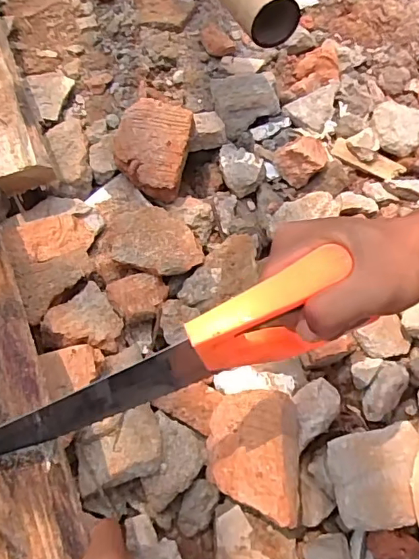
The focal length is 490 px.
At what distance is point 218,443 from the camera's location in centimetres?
46.3

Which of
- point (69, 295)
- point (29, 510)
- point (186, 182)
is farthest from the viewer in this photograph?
point (186, 182)

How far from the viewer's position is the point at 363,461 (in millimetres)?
455

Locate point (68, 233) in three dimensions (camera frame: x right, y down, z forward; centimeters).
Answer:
(-15.2, -4.9, 51.7)

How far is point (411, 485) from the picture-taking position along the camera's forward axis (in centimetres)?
45.6

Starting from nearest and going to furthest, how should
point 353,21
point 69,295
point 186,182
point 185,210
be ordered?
point 69,295, point 185,210, point 186,182, point 353,21

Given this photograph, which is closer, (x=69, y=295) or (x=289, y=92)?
(x=69, y=295)

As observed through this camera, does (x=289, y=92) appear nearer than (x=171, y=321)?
No

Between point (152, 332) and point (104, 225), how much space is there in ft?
0.437

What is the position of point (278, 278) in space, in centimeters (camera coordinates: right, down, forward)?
(3.8, -0.1, 28.0)

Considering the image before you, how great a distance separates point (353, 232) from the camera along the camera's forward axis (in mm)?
280

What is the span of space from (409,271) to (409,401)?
29.4cm

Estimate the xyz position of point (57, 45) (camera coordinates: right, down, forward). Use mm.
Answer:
(-209, -321, 634)

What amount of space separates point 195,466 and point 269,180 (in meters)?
0.320

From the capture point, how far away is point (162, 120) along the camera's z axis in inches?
20.70

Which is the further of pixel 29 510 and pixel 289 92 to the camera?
pixel 289 92

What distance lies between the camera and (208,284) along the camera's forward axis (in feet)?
1.682

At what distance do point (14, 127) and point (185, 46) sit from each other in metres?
0.288

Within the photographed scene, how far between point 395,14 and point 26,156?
0.606 meters

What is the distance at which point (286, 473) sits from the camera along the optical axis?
16.47 inches

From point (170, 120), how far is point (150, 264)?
16.1 cm

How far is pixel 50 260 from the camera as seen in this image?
48.9 cm

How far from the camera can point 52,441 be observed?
1.115 ft
